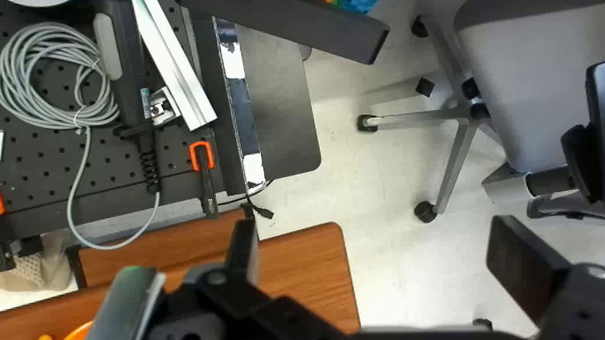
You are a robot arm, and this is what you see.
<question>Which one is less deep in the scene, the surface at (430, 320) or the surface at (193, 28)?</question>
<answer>surface at (193, 28)</answer>
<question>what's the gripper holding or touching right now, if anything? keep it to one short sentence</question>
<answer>it doesn't look like it's holding or touching anything.</answer>
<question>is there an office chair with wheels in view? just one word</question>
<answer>yes</answer>
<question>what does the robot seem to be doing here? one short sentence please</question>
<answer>it's not clear, but the open gripper seems to be moving around near a workbench without doing anything yet.</answer>
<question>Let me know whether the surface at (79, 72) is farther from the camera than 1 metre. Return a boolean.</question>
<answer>False</answer>
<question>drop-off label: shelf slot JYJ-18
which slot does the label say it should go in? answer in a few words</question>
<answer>shelf slot JYJ-18</answer>
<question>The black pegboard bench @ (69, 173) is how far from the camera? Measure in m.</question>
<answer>0.554</answer>
